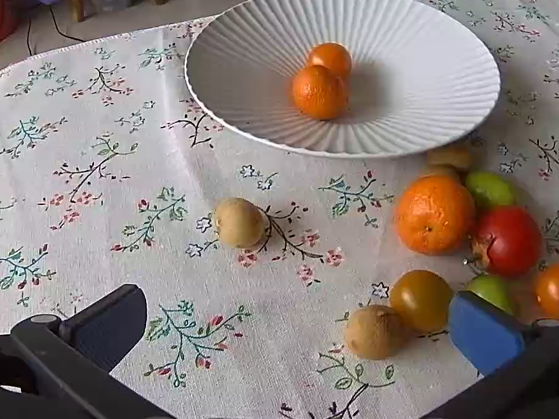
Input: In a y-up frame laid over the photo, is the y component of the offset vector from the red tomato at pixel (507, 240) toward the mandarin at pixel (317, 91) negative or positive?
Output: Positive.
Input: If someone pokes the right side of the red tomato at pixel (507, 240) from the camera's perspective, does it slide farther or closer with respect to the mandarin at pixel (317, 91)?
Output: Closer.
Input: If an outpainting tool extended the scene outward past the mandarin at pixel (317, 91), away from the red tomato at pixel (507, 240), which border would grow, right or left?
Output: Left.
